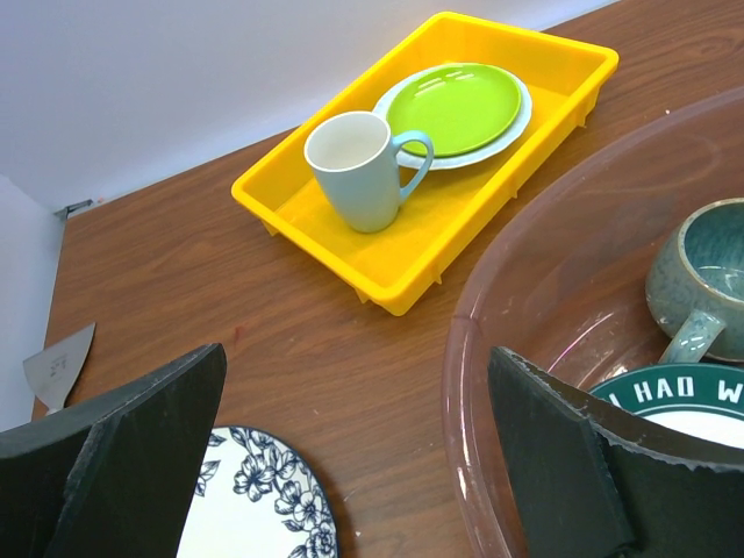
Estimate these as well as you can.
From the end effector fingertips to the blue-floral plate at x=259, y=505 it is 0.27 m.
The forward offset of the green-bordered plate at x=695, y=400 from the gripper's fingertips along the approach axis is 0.05 m.
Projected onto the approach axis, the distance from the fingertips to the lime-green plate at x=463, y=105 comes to 0.41 m.
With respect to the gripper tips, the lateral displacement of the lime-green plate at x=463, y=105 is 0.11 m to the right.
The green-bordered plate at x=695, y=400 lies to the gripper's right.
